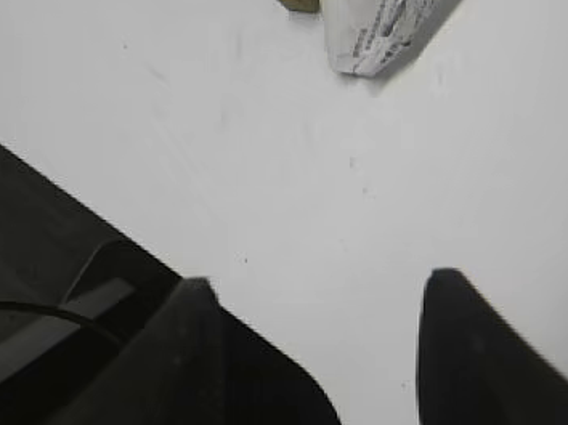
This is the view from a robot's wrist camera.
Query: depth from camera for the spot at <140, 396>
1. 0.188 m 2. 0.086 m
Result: 2
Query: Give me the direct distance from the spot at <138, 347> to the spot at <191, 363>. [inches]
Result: 0.3 in
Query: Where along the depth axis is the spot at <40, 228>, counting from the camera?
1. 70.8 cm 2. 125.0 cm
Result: 2
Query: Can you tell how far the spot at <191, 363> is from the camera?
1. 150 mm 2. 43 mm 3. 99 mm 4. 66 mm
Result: 3
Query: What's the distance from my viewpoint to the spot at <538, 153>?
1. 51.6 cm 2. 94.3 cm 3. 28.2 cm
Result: 3
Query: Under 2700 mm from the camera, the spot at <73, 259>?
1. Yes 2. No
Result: 1
